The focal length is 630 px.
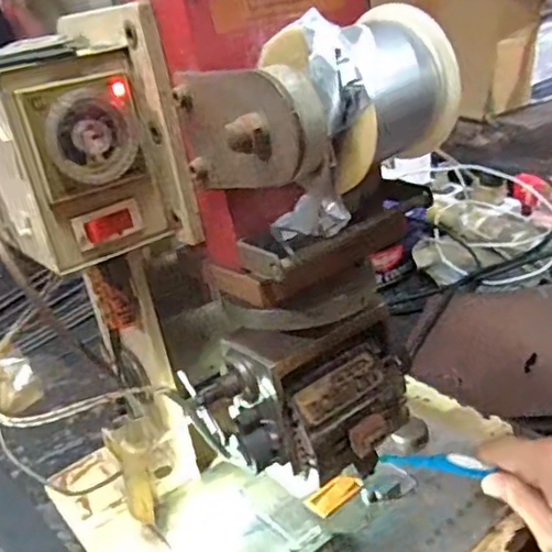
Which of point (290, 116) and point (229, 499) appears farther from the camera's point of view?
point (229, 499)

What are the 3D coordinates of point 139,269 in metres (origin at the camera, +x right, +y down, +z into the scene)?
(-0.084, -0.004, 0.392)

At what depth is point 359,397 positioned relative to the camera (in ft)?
1.15

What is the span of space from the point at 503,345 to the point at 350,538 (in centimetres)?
31.9

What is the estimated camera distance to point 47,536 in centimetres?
47.9

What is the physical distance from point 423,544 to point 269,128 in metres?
0.26

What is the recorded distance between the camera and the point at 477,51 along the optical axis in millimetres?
1213

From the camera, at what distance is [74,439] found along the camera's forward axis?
58.1 centimetres

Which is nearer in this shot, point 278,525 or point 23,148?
point 23,148

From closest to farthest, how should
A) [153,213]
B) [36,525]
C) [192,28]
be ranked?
1. [192,28]
2. [153,213]
3. [36,525]

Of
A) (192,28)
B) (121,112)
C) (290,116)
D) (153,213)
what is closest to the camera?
(290,116)

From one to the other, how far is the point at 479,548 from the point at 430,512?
37 millimetres

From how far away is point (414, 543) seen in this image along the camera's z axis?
36.5 cm

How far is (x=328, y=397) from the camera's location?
33.7cm

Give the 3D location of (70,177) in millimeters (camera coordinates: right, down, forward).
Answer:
(-88, -42, 274)

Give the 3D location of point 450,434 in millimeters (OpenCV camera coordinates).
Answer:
(121, 111, 434)

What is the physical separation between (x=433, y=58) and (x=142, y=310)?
0.24 m

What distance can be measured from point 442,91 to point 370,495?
0.26m

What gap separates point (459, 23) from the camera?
3.937 feet

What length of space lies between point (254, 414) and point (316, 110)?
0.622 feet

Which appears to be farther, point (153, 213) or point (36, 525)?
point (36, 525)

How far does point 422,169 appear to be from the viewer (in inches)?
36.09

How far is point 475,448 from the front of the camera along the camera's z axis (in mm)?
415
